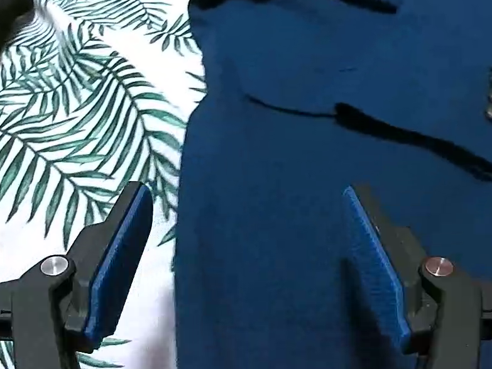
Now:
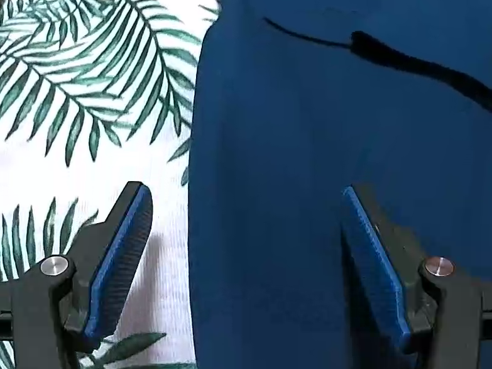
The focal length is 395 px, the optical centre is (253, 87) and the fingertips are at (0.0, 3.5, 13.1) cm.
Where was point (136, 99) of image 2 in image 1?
[125, 181]
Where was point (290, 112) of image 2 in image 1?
[270, 197]
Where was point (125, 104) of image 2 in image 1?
[117, 185]
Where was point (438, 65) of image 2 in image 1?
[422, 134]
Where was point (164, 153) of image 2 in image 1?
[154, 237]
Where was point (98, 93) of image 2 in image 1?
[91, 172]
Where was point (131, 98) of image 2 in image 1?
[122, 179]
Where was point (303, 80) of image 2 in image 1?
[284, 160]
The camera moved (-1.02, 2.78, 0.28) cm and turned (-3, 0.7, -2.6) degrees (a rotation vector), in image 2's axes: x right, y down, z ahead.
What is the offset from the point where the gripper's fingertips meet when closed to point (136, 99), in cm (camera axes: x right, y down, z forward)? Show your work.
Match in image 1: (125, 181)
Lens distortion: too large to triangulate
Depth by eye ≈ 17.8 cm
Right of the camera ≈ -5.5 cm
Down from the camera ≈ 0.6 cm
From the fingertips = (right, down, depth) − fingertips = (-5.5, 0.6, 17.8) − (0.0, 3.5, 13.1) = (-5.5, -2.9, 4.7) cm
Would the fingertips close on that exact spot? no
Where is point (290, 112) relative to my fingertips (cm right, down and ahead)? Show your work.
Match in image 1: (270, 197)
Lens distortion: small
Corrected for the turn = (270, 197) rotated by (3, -0.7, 2.6) degrees = (261, 176)
Disparity in y = 176 − 112 = 64 px
Pixels from centre = 176 − 87 = 89 px
Depth = (focal length × move down − pixels from centre × move ahead) / disparity = (395 × 2.78 − 89 × 0.28) / 64 = (1098.1 − 24.92) / 64 = 1073.18 / 64 = 16.8 cm
Right of the camera = (x − centre x) × depth / focal length = (290 − 253) × 16.8 / 395 = 1.6 cm
Down from the camera = (y − centre y) × depth / focal length = (112 − 87) × 16.8 / 395 = 1.1 cm
From the fingertips = (right, down, depth) − fingertips = (1.6, 1.1, 16.8) − (0.0, 3.5, 13.1) = (1.6, -2.4, 3.7) cm
Would the fingertips close on that exact spot? no
